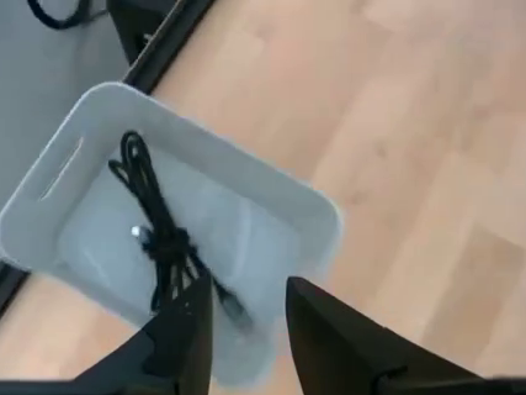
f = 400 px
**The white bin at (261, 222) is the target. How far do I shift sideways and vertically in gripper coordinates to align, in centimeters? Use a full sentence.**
It's 2.3 centimeters to the right and 5.3 centimeters down in the gripper's frame.

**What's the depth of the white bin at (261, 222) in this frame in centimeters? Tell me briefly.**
The white bin at (261, 222) sits 32.4 centimeters from the camera.

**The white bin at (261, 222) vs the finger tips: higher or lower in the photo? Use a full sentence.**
In the photo, the white bin at (261, 222) appears higher than the finger tips.

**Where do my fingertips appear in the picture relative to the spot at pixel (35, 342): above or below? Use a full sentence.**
The fingertips appear above the spot at pixel (35, 342) in the picture.

